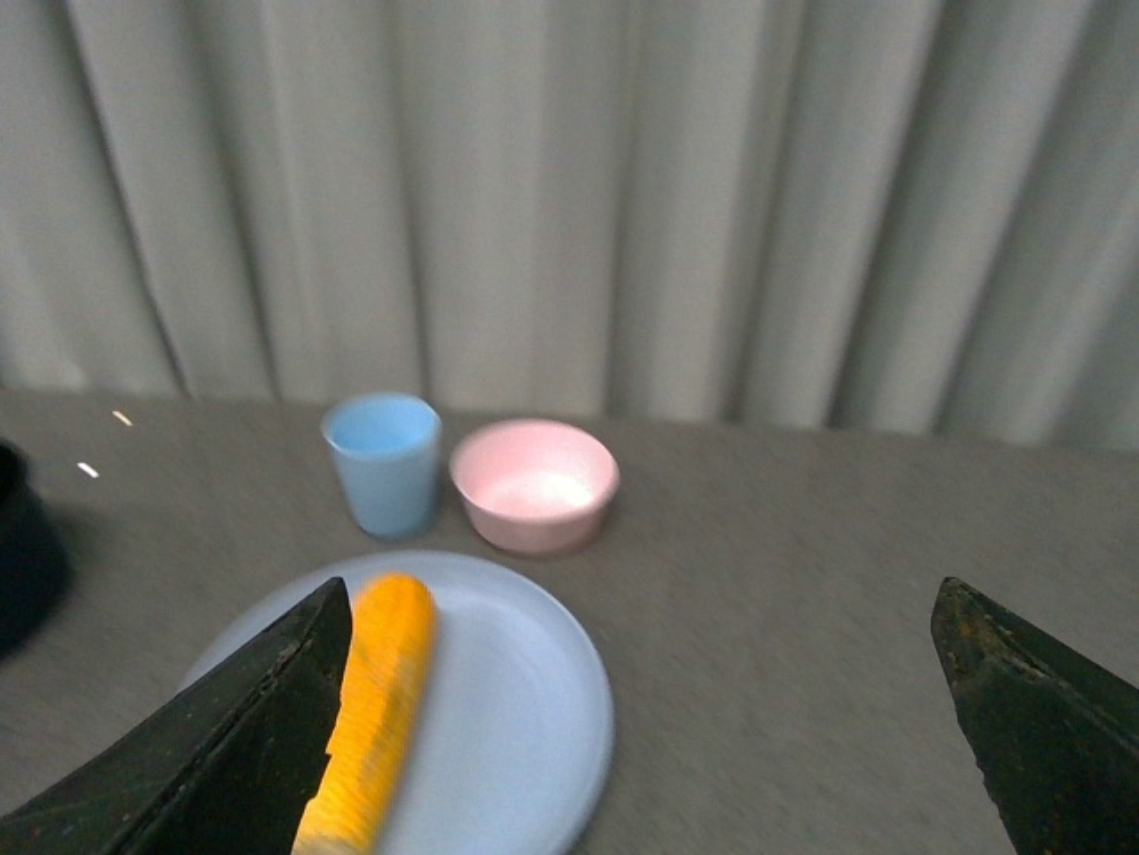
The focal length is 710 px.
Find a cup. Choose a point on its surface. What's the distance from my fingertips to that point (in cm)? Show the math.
Where the fingertips would meet: pixel (626, 595), depth ≈ 10.0 cm
Cup: pixel (381, 437), depth ≈ 53.7 cm
Forward = object depth - fingertip depth = 53.7 - 10.0 = 43.7 cm
Right of the fingertips ≈ -15.1 cm
Down from the fingertips ≈ -2.2 cm
Total distance = √(forward² + right² + down²) = √(43.7² + (-15.1)² + (-2.2)²) = 46.3 cm
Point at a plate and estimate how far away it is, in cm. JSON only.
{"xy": [508, 765], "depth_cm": 37.0}
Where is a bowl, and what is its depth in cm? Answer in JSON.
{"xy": [536, 480], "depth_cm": 57.6}
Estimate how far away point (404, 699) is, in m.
0.364
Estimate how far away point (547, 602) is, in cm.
43.6
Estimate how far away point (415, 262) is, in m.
0.609
